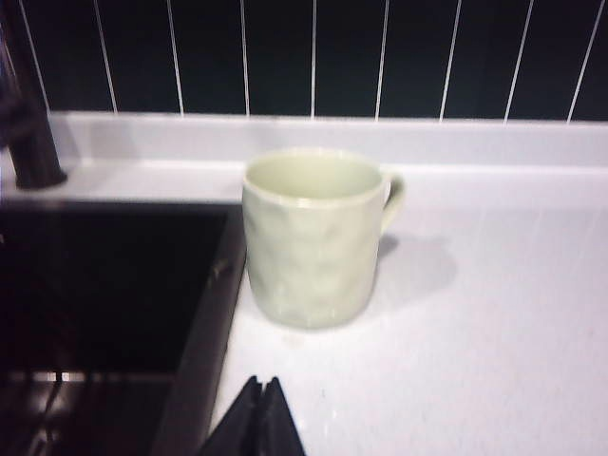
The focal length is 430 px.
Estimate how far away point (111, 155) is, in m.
0.53
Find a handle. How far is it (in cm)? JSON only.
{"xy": [397, 185], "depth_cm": 31.7}
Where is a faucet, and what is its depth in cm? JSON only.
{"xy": [26, 133], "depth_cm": 43.0}
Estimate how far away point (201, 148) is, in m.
0.52
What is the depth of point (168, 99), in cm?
51.1
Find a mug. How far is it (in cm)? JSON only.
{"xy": [317, 209], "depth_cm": 23.5}
